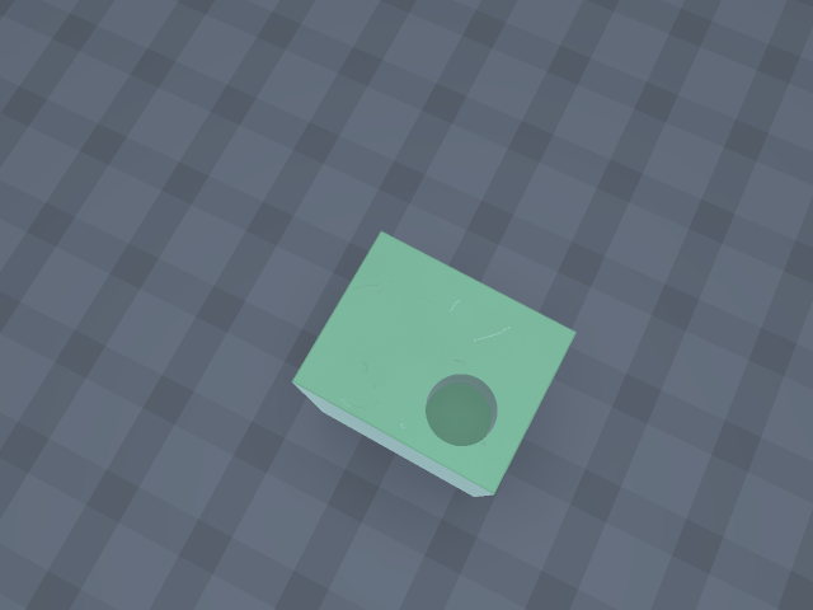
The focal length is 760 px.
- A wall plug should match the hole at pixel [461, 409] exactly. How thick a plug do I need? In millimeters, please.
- 22 mm
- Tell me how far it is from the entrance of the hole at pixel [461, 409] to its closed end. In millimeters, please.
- 20 mm
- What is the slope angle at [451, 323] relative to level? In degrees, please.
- 0°
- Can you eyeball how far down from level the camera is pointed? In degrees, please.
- 75°
